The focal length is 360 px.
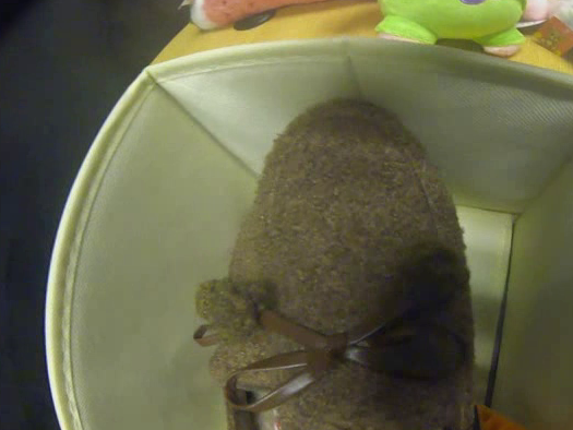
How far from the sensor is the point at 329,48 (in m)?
0.113

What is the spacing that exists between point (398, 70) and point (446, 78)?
17mm

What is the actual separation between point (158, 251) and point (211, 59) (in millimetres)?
102

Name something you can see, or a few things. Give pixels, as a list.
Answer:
- fuzzy brown shoe (350, 267)
- open cream storage box (132, 246)

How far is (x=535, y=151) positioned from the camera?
12.1 cm

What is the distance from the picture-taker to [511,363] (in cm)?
15.1

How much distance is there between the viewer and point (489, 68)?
91 mm

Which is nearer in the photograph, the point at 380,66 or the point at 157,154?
the point at 380,66

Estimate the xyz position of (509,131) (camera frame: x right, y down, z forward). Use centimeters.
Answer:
(8.2, -4.1, 11.8)

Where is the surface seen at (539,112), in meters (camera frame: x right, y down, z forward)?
(0.082, -0.046, 0.099)

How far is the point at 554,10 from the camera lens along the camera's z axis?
22.0 centimetres

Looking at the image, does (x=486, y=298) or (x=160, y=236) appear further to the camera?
(x=486, y=298)

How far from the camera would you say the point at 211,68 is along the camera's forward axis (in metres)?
0.140

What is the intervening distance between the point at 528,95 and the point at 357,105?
6.6 cm

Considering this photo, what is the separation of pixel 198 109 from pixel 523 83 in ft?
0.479

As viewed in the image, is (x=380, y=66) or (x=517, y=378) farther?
(x=517, y=378)

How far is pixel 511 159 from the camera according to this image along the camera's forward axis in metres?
0.137

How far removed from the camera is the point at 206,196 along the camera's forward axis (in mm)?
204
